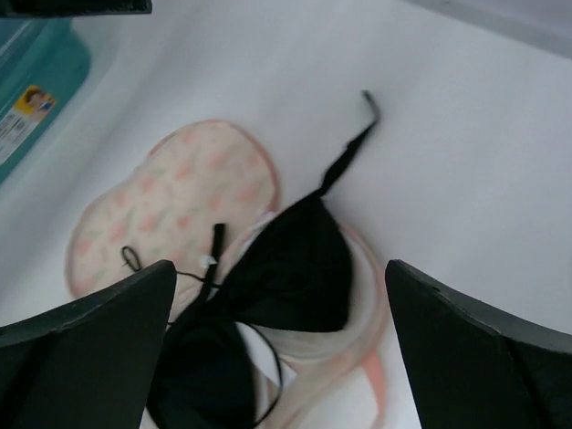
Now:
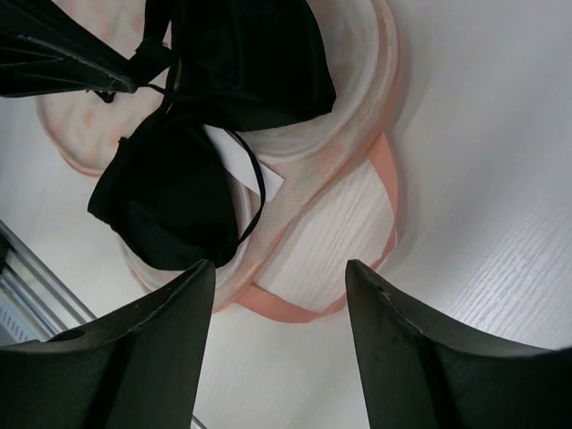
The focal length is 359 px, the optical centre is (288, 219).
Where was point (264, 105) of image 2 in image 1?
[292, 321]
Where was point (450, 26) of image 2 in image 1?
hidden
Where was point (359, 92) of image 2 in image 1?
[361, 322]
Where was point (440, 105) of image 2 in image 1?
hidden
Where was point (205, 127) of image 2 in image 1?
[237, 324]
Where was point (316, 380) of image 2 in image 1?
out of view
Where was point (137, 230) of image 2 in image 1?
[168, 410]
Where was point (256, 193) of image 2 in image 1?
[275, 384]
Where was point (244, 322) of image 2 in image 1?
out of view
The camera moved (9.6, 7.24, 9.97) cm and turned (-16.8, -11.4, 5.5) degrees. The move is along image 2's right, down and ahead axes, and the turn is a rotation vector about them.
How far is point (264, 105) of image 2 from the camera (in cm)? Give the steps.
Match in image 1: (292, 321)
Lens distortion: small
With the camera's turn undone = (292, 321) rotated by (16.8, 11.4, -5.5) degrees = (368, 210)
Shift in y = 210 − 105 = 105 px
Pixels from centre = 210 − 219 = -9 px
Depth = (focal length × move down − pixels from centre × move ahead) / shift = (359 × 7.24 − (-9) × 9.97) / 105 = (2599.16 − (-89.73)) / 105 = 2688.89 / 105 = 25.6 cm
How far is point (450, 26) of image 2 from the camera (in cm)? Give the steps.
Match in image 1: hidden, so can't triangulate
Estimated depth ≈ 23.2 cm
